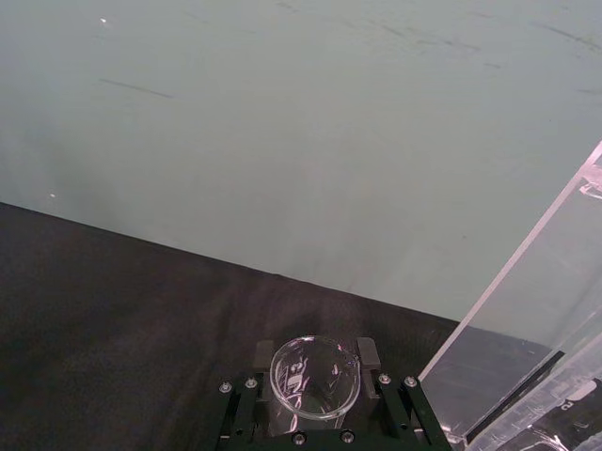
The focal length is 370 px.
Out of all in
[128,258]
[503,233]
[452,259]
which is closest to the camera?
[128,258]

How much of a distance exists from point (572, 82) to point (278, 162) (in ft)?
1.47

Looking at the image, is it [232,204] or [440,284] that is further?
[440,284]

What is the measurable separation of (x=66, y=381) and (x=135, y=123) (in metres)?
0.54

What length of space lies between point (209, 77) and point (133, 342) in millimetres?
465

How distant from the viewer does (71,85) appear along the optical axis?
610 millimetres

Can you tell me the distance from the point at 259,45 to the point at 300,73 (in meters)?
0.07

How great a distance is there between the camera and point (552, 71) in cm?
50.6

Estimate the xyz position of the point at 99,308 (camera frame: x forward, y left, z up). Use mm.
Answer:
(240, 131, -54)

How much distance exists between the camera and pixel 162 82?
58.9 cm

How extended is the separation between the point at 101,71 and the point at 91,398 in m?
0.56

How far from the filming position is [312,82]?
1.839 feet

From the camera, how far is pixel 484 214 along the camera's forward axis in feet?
2.15

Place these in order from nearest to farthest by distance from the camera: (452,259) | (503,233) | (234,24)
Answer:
(234,24), (503,233), (452,259)

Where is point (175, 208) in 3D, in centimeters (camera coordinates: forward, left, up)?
(74.3, 24.9, 3.7)

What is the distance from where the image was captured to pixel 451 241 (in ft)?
2.31

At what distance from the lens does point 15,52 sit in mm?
588

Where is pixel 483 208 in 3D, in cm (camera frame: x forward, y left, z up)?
(64.9, -32.5, 3.3)

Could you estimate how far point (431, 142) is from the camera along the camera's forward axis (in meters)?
0.59

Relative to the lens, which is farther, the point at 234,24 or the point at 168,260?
the point at 234,24

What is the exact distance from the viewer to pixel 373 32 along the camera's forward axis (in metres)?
0.51

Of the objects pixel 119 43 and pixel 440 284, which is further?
pixel 440 284

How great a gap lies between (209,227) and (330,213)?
10.01 inches
